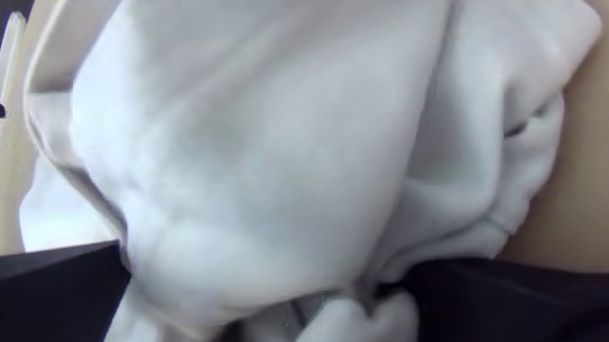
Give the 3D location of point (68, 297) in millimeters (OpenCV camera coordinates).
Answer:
(-47, 27, 65)

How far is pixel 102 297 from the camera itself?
0.260 feet

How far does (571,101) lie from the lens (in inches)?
2.96

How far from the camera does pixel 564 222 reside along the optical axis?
0.08 meters

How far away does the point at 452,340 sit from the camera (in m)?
0.07

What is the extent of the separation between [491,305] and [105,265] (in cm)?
8.3

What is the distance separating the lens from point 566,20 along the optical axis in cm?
6.9

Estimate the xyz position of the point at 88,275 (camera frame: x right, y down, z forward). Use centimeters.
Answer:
(-4.7, 2.4, 7.3)

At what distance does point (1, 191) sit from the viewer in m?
0.49

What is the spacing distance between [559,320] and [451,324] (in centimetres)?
3.0

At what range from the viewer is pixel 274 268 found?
0.224 ft

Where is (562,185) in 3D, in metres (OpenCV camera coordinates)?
(0.062, 0.004, 0.078)

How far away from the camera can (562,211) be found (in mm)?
77

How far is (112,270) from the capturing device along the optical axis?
3.35 inches

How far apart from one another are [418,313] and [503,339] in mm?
30

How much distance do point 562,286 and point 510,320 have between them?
0.01m
